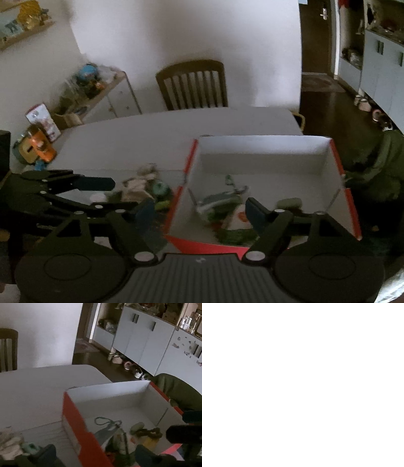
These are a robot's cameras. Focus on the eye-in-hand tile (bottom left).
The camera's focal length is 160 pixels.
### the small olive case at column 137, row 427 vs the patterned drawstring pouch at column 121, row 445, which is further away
small olive case

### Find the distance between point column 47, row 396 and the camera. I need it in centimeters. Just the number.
44.3

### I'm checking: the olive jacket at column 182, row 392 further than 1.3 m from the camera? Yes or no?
no

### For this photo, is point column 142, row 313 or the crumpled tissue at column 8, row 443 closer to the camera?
crumpled tissue at column 8, row 443

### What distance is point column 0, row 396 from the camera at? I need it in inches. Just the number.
15.6

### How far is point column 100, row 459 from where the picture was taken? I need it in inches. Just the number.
8.8

